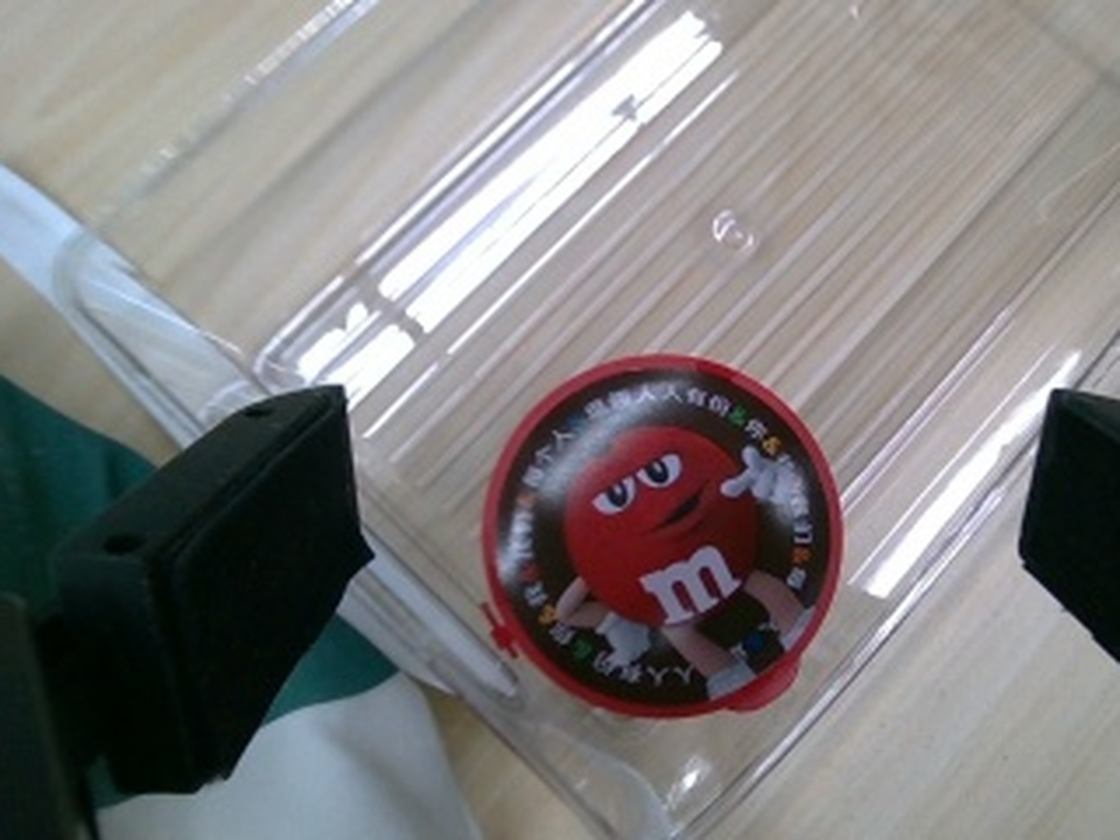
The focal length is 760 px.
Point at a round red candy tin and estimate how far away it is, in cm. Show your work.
Pixel: (666, 523)
Edges: (484, 537), (841, 537)
Size in pixels = 841 − 484 = 357 px
Actual size ≈ 6.3 cm
Depth = focal length × actual size ÷ size in pixels = 760 × 6.3 ÷ 357 = 13.4 cm
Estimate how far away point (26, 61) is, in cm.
23.0
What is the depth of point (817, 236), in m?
0.229
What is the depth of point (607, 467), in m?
0.134
